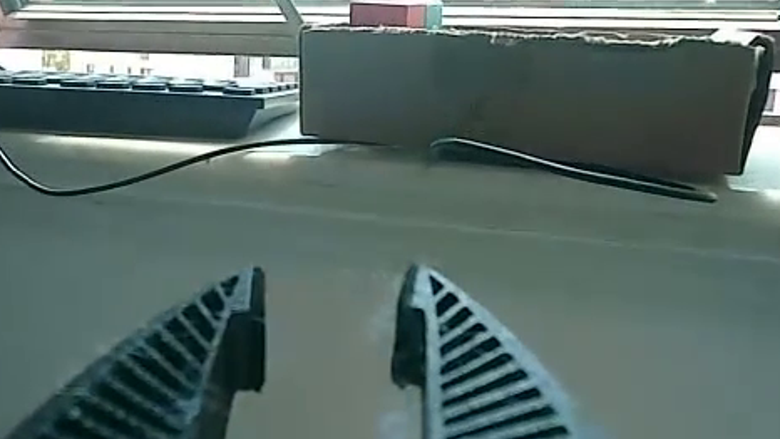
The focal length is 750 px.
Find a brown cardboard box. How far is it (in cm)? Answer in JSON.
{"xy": [661, 106], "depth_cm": 27.4}
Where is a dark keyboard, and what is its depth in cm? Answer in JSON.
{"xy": [15, 101], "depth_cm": 37.7}
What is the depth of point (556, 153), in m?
0.295
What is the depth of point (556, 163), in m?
0.296
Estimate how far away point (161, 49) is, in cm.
77.2
